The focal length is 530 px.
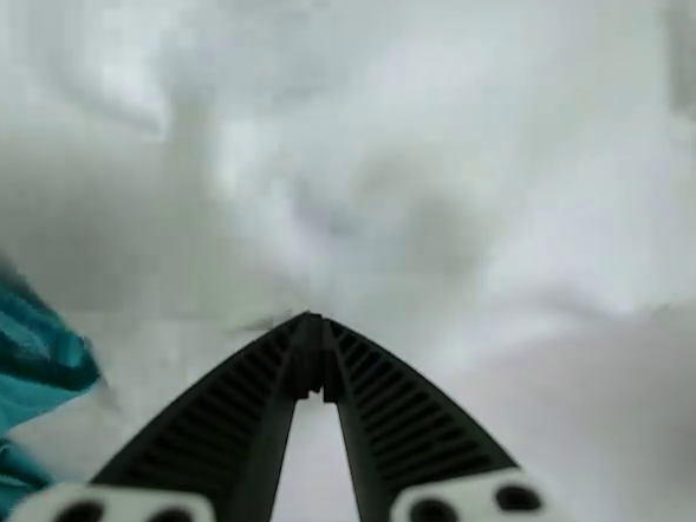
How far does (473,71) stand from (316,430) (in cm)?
11.8

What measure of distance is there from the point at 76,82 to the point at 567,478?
20.0 centimetres

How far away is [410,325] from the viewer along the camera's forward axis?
0.496ft

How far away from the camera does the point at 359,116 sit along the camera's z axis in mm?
117

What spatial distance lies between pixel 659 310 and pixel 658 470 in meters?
0.082

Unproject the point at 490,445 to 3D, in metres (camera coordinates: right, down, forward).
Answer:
(0.024, 0.031, 0.089)

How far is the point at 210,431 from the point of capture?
0.093 metres

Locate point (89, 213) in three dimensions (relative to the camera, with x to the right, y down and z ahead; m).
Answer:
(-0.060, -0.011, 0.125)

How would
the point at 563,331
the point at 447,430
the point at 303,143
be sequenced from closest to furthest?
the point at 447,430 → the point at 303,143 → the point at 563,331

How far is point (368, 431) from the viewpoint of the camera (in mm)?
94

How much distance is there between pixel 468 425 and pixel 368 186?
59mm

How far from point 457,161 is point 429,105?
15 mm

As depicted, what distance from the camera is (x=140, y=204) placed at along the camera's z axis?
0.125 m

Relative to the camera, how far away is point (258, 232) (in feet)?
0.430

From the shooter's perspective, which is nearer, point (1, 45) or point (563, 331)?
point (1, 45)

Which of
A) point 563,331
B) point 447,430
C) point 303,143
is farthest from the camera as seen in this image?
point 563,331

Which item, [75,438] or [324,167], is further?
[75,438]

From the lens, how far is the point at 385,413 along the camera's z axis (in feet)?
0.322

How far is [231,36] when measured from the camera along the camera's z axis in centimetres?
10.7

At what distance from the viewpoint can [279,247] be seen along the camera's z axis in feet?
0.440

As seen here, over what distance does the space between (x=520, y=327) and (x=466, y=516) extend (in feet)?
0.296

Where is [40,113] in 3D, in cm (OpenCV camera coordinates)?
(-6.4, -3.1, 11.2)

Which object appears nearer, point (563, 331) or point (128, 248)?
point (128, 248)
